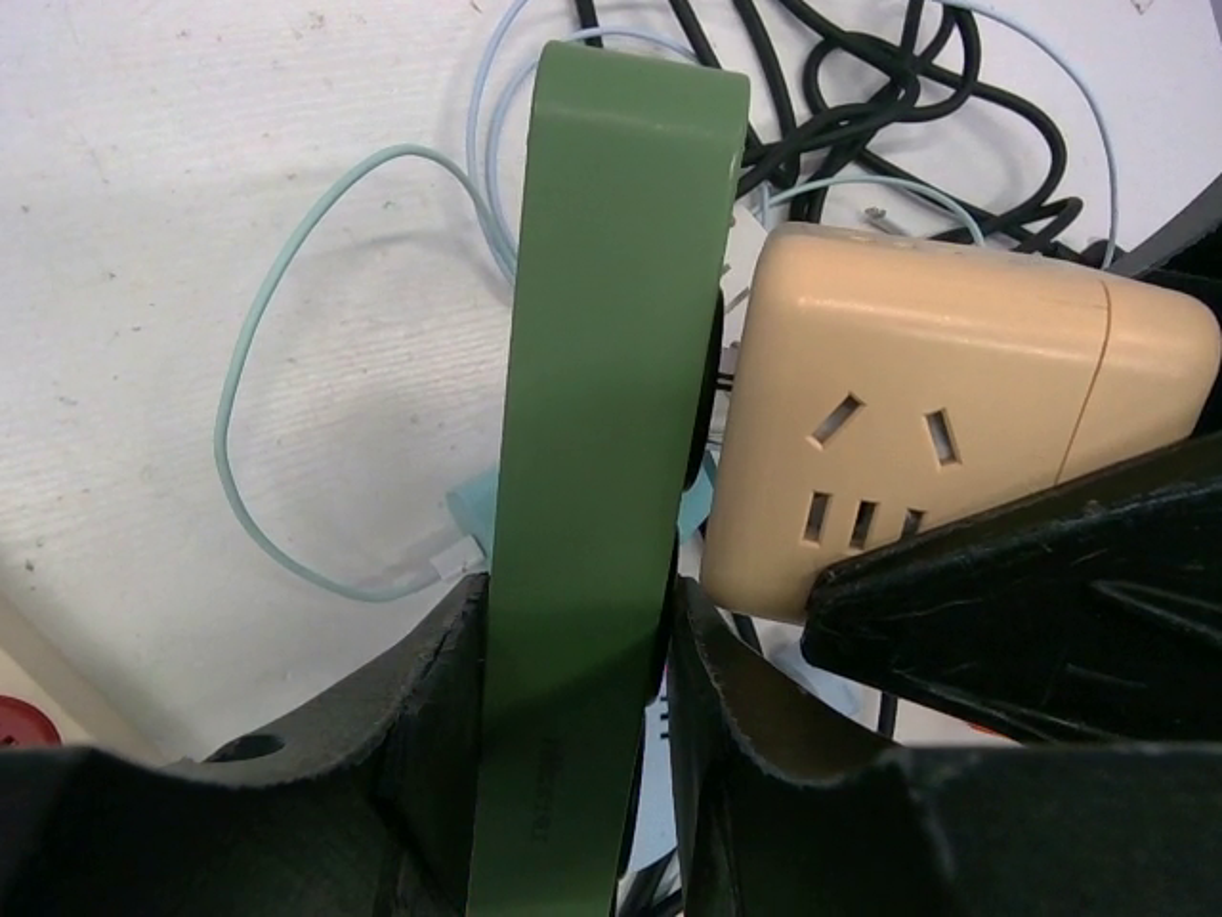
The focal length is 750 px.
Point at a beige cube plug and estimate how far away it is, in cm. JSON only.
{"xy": [923, 383], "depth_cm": 9.3}
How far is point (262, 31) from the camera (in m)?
0.250
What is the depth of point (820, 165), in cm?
34.0
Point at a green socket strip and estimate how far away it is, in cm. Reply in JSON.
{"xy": [634, 148], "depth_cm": 9.7}
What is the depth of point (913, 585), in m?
0.094
